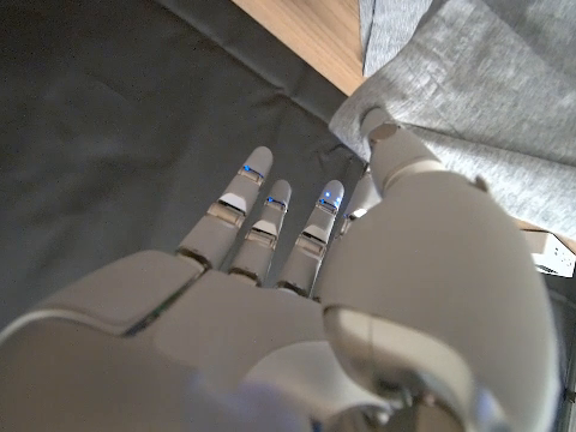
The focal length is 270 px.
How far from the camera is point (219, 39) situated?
12.15 inches

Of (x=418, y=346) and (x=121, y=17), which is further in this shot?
(x=121, y=17)

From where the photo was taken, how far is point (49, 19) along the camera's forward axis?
0.247 meters

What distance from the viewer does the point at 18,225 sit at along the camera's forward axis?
0.767 feet

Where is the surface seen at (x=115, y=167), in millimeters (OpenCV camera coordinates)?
(-158, -41, 263)

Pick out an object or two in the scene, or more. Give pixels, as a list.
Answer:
- grey fabric (507, 97)

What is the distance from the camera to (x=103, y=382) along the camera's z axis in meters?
0.047

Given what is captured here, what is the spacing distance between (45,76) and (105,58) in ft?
0.157

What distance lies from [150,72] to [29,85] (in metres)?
0.092

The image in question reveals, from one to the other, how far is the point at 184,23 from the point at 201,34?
17 millimetres

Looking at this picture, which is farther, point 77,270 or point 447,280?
point 77,270

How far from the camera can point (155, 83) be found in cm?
28.0

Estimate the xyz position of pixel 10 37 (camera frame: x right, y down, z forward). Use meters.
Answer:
(-0.220, -0.131, 0.237)

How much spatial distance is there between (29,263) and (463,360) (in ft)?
1.011

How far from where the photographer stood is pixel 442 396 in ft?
0.132

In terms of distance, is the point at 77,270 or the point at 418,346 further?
the point at 77,270

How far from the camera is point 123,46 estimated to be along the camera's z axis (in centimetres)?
26.9

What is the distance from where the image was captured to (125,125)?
0.268m
